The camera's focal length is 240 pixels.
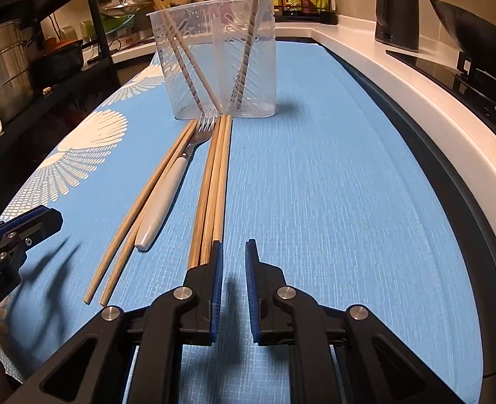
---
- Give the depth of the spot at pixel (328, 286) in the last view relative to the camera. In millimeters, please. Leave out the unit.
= 135
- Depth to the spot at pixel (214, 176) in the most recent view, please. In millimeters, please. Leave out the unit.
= 204
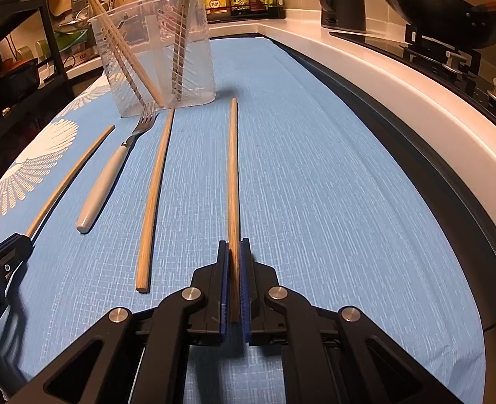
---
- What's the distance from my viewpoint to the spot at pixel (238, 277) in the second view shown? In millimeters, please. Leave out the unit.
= 117
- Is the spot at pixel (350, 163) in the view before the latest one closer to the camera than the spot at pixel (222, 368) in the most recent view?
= no
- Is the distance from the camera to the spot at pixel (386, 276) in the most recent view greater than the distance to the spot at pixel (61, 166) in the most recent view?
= no
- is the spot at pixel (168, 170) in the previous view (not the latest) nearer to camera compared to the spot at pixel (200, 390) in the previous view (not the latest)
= no
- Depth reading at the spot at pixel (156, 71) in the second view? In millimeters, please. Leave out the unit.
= 247
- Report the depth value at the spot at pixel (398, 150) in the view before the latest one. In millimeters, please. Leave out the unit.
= 223
